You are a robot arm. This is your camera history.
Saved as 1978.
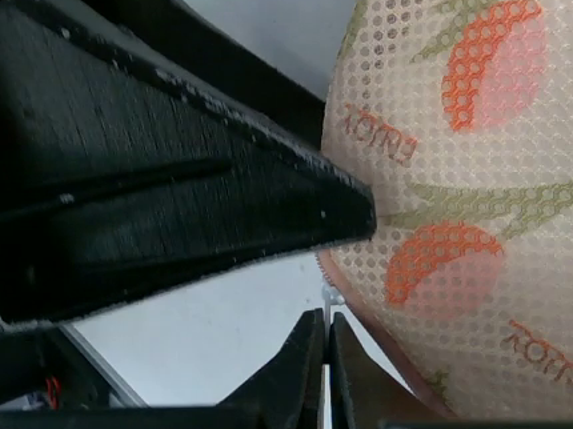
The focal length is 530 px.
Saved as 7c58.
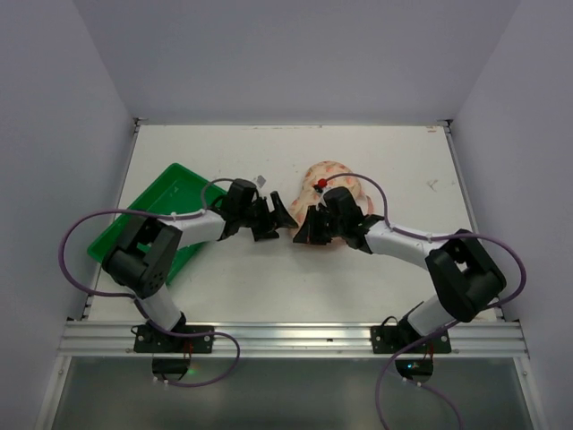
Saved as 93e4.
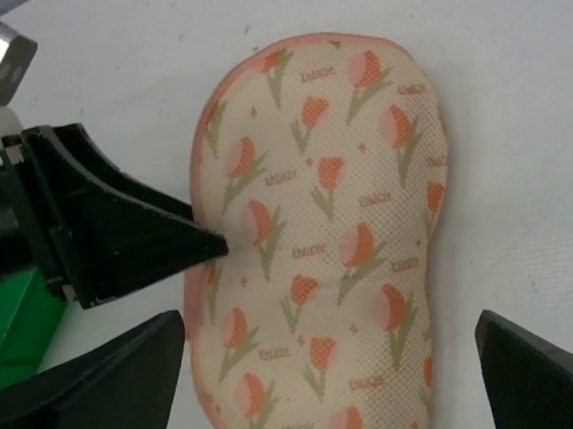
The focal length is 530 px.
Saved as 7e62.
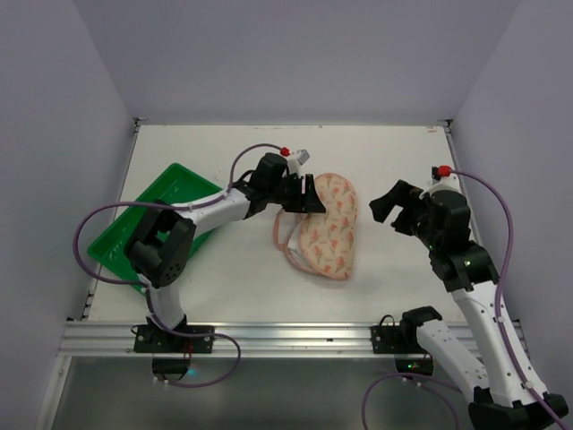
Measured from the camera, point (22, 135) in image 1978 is 105 mm away.
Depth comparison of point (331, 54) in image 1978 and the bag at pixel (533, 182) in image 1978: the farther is point (331, 54) in image 1978.
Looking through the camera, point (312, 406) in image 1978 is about 77 mm away.
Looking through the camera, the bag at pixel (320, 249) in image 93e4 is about 360 mm away.
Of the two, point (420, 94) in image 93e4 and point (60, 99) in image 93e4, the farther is point (60, 99) in image 93e4.
